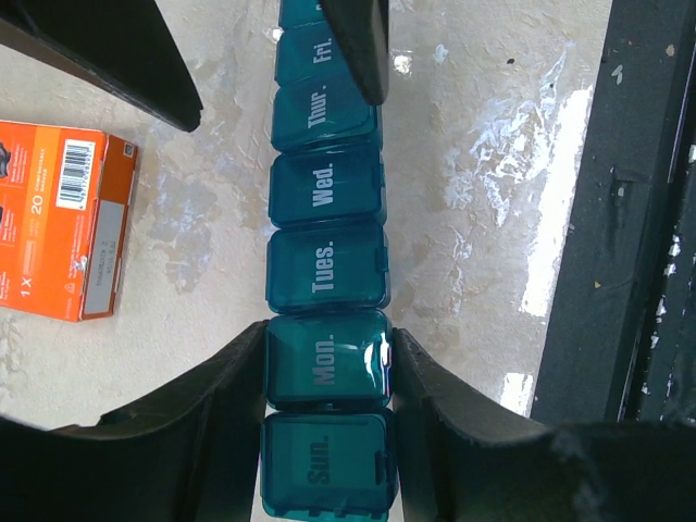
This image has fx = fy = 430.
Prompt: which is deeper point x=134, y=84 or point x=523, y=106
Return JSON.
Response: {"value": "point x=523, y=106"}

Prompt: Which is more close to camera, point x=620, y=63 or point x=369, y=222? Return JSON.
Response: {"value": "point x=369, y=222"}

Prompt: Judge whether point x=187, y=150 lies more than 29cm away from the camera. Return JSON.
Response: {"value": false}

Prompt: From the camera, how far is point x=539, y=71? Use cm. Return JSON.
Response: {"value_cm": 19.3}

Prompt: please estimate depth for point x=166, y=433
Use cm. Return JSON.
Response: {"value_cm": 6.3}

